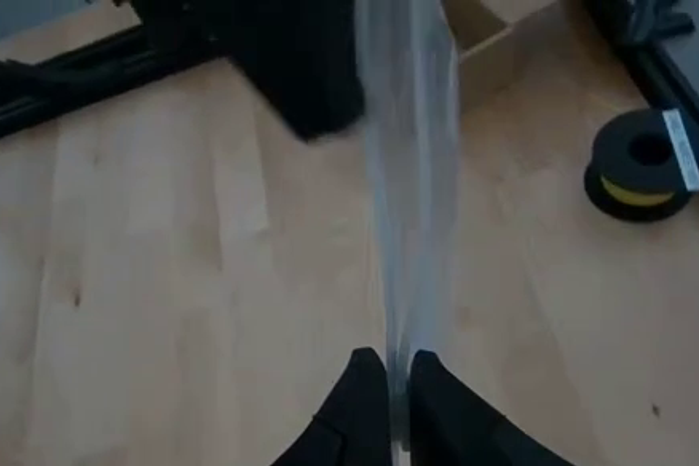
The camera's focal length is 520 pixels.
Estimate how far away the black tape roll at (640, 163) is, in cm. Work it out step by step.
Real span ≈ 7.1 cm
Edges: (609, 122), (655, 218)
Apparent span = √((655 − 609)² + (218 − 122)²) = 106 px
Depth = focal length × real span / apparent span = 520 × 7.1 / 106 = 34.8 cm
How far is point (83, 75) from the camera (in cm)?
53.1
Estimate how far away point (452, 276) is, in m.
0.359
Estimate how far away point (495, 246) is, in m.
0.360
